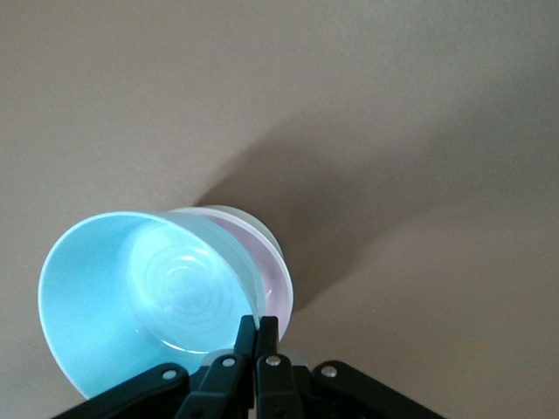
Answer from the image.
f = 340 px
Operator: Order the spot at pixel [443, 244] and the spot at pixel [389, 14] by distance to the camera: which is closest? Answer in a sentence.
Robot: Comparing how far the spot at pixel [443, 244] and the spot at pixel [389, 14] are from the camera, the nearer is the spot at pixel [389, 14].
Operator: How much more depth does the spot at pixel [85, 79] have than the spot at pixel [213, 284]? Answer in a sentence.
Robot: Along the depth axis, the spot at pixel [85, 79] lies beyond the spot at pixel [213, 284] by 4.4 centimeters.
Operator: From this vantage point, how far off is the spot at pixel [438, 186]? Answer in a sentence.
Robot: The spot at pixel [438, 186] has a depth from the camera of 24.1 centimeters.
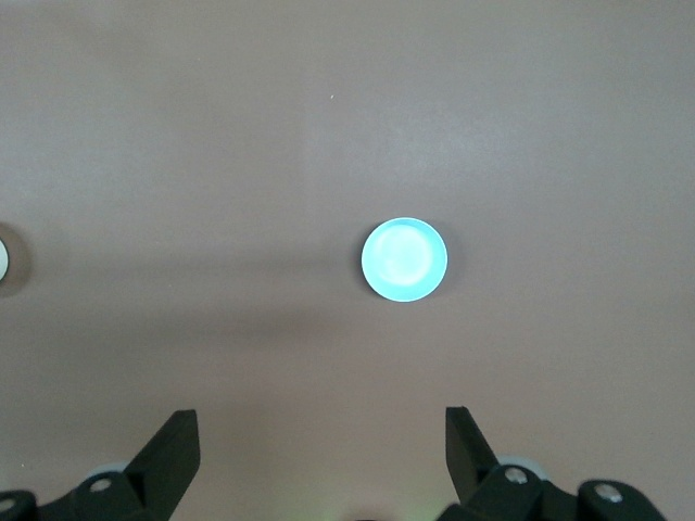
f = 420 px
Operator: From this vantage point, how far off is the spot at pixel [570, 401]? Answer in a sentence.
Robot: The spot at pixel [570, 401] has a depth from the camera of 66.6 centimeters.
